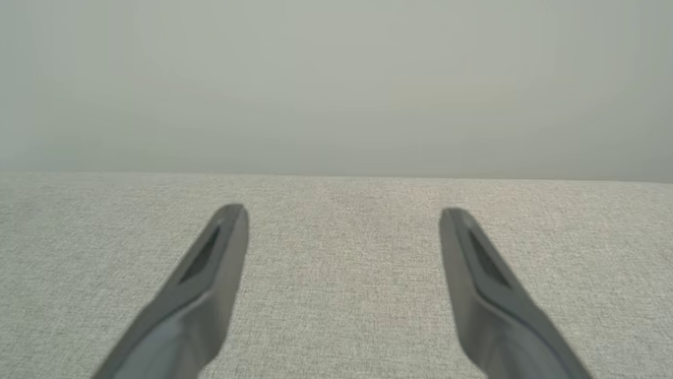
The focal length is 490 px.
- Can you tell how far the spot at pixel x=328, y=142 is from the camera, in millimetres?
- 677 mm from the camera.
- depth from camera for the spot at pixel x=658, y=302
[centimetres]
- Maybe 31.1 cm.
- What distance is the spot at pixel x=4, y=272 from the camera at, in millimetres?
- That's 347 mm.
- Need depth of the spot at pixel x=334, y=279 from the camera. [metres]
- The spot at pixel x=334, y=279 sits about 0.332 m away.
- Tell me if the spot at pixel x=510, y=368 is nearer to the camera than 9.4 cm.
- Yes.
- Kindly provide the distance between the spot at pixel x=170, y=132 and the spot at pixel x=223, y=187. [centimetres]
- Straight line: 30.2 cm.
